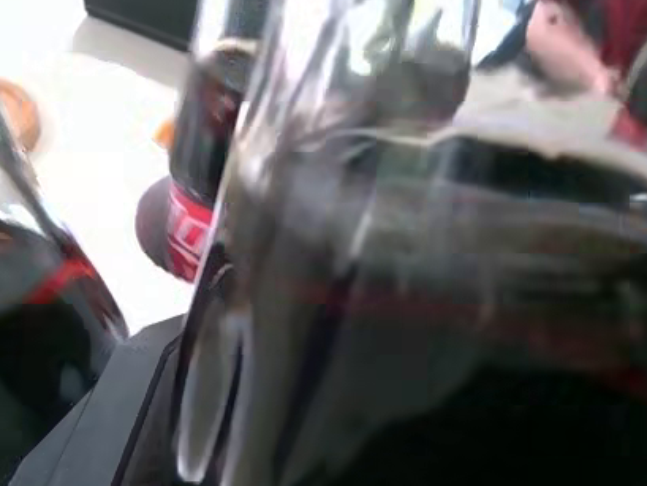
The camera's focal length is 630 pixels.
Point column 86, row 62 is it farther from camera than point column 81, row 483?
yes

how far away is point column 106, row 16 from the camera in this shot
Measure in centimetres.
The depth of point column 106, row 16 is 53.5 cm.

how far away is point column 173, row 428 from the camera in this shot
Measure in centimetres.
Looking through the camera, point column 173, row 428 is about 6.5 cm away.

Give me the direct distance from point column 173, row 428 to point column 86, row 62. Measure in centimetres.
Point column 86, row 62 lies at a distance from point column 173, row 428 of about 48.6 cm.

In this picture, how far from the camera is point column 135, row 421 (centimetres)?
Judging by eye, point column 135, row 421 is 6.5 cm from the camera.

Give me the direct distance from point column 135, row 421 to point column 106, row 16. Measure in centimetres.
Straight-line distance, point column 135, row 421 to point column 106, row 16: 53.8 cm.

